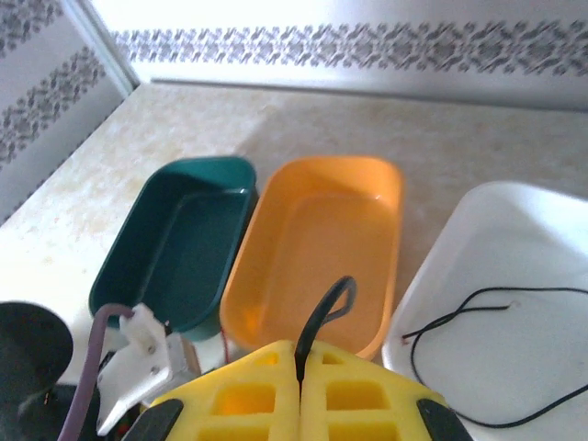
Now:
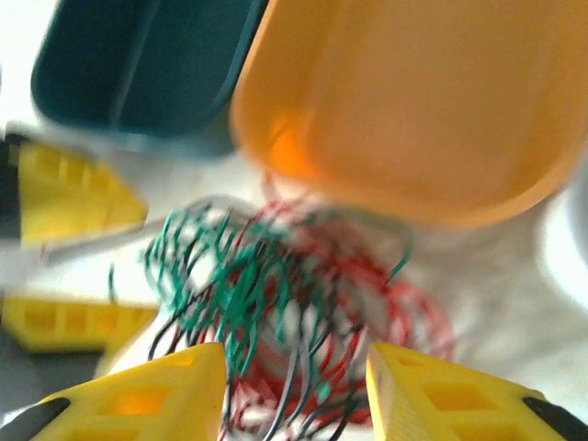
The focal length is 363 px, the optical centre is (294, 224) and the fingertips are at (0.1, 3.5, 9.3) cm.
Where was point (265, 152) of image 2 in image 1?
[239, 332]
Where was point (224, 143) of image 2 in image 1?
[212, 326]
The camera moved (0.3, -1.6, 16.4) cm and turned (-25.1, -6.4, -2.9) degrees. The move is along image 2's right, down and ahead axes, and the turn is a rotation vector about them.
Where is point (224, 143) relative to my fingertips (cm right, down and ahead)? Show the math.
In image 1: (212, 326)
Lens distortion: small
Without the rotation = (212, 326) rotated by (25.1, 6.4, 2.9) degrees = (255, 160)
Parallax in x = 255 - 224 = 31 px
Pixels from centre = 255 - 294 = -39 px
Depth = (focal length × move right - pixels from centre × move ahead) / parallax = (363 × 0.3 - (-39) × 16.4) / 31 = (108.9 - (-639.6)) / 31 = 748.5 / 31 = 24.1 cm
Right of the camera = (x - centre x) × depth / focal length = (224 - 294) × 24.1 / 363 = -4.6 cm
Down from the camera = (y - centre y) × depth / focal length = (143 - 224) × 24.1 / 363 = -5.4 cm
Offset = (right, down, depth) - fingertips = (-4.6, -5.4, 24.1) - (0.1, 3.5, 9.3) = (-4.7, -8.9, 14.8) cm
If I closed now, would that point be between the fingertips? no
